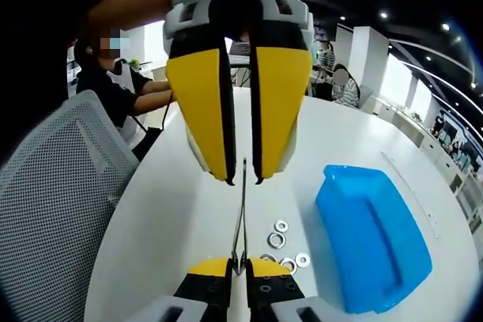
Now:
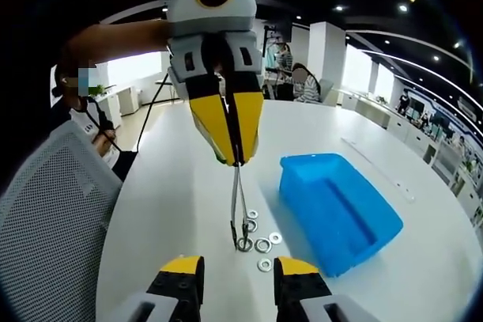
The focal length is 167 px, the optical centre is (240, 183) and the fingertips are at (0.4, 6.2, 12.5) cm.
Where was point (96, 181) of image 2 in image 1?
[111, 159]
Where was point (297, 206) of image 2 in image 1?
[332, 225]
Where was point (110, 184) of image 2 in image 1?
[125, 164]
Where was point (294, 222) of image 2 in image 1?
[327, 245]
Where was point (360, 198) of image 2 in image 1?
[397, 226]
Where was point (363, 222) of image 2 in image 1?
[394, 256]
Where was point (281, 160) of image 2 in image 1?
[325, 167]
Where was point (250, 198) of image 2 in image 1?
[282, 207]
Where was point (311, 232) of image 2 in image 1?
[342, 260]
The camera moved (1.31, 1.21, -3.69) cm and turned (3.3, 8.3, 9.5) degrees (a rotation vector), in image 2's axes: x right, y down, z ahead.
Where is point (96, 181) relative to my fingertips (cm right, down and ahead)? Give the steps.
Match in image 1: (111, 159)
Lens distortion: too large to triangulate
Depth ≈ 20.1 cm
Right of the camera ≈ -23.7 cm
Down from the camera ≈ -0.3 cm
From the fingertips = (right, down, depth) - fingertips = (-23.7, -0.3, 20.1) - (0.4, 6.2, 12.5) = (-24.1, -6.5, 7.6) cm
Between the fingers? no
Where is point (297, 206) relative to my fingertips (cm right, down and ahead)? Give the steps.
Match in image 1: (332, 225)
Lens distortion: too large to triangulate
Depth ≈ 20.2 cm
Right of the camera ≈ 7.3 cm
Down from the camera ≈ 2.9 cm
From the fingertips = (right, down, depth) - fingertips = (7.3, 2.9, 20.2) - (0.4, 6.2, 12.5) = (6.9, -3.3, 7.7) cm
Between the fingers? no
